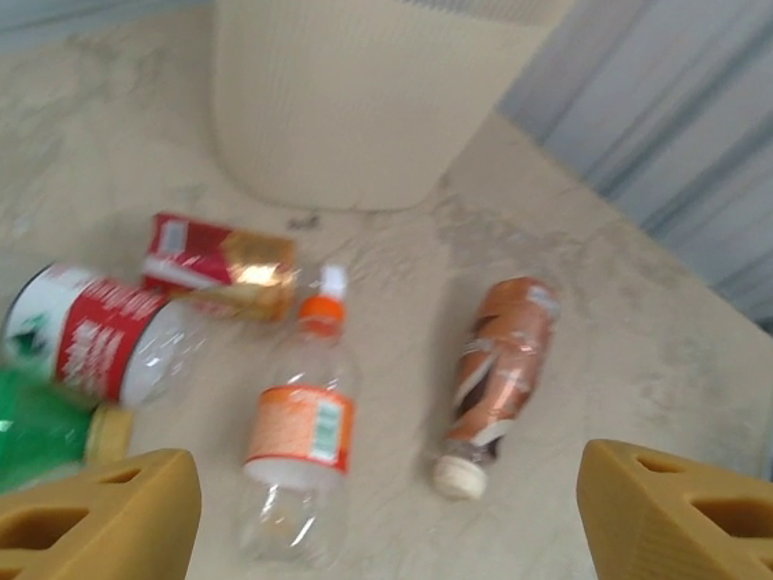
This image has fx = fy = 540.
Operator: With x increasing rightward in the image, would sorting the list [the white cap at (x=459, y=480), the bottle at (x=66, y=324)] by ascending x leave it unchanged?
Robot: no
Operator: If the image is turned a quarter turn counterclockwise, does the tan cap at (x=108, y=436) end up lower or higher than the white cap at (x=459, y=480)?
Robot: lower
Operator: As seen from the camera, a string stretched from the tan cap at (x=108, y=436) to the gripper would run in which direction, right or left?
Robot: right
Operator: Would a leftward sideways sweep of the gripper, in the camera's view, be the direction that could clip the bottle at (x=66, y=324)?
Robot: yes
